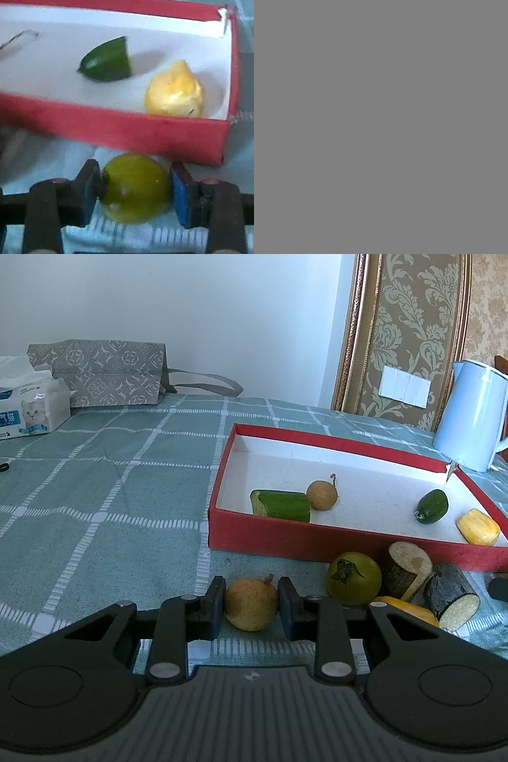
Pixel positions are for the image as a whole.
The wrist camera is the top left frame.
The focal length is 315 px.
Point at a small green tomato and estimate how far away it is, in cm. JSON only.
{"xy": [135, 188], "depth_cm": 12.1}
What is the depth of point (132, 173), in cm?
12.4
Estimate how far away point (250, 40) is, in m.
0.33
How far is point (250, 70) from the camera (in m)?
0.28
